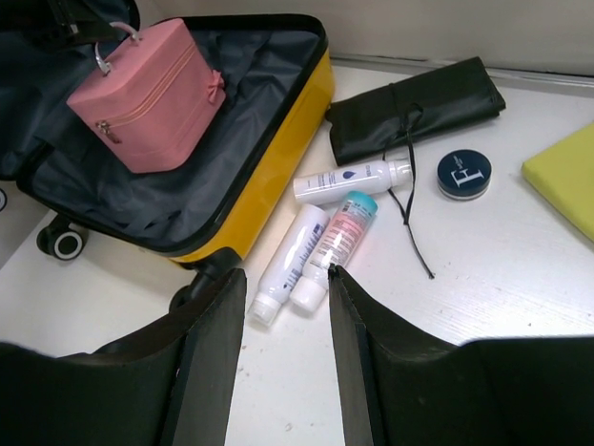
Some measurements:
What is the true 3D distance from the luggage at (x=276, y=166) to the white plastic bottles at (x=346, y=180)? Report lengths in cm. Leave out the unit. 9.6
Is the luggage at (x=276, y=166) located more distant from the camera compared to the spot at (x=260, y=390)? Yes.
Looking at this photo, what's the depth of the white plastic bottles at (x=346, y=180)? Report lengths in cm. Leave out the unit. 49.8
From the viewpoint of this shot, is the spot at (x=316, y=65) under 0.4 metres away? No.
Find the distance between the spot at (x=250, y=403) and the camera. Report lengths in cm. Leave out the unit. 43.7
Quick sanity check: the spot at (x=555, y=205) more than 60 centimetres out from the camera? No.
